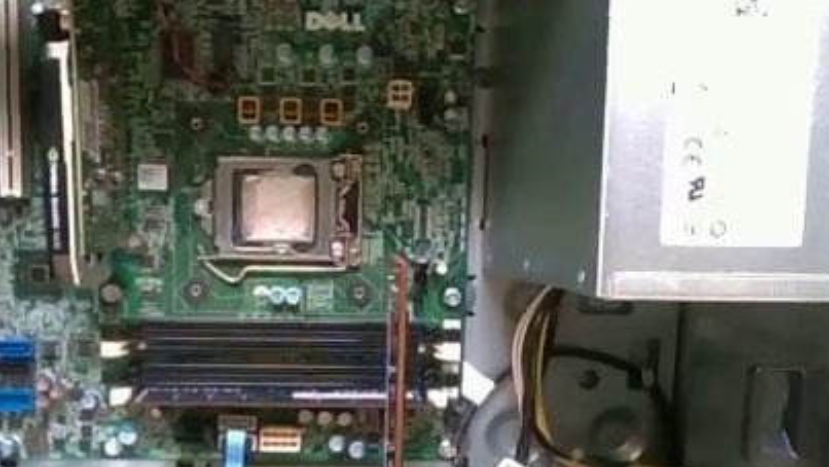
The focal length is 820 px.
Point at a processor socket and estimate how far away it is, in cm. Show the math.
Pixel: (272, 210)
Edges: (198, 211), (358, 211)
Size in the image = 358 - 198 = 160 px
Actual size ≈ 7.2 cm
Distance = focal length × actual size / size in the image = 820 × 7.2 / 160 = 36.9 cm
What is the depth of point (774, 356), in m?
0.298
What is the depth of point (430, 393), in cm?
36.5
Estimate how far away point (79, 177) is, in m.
0.297
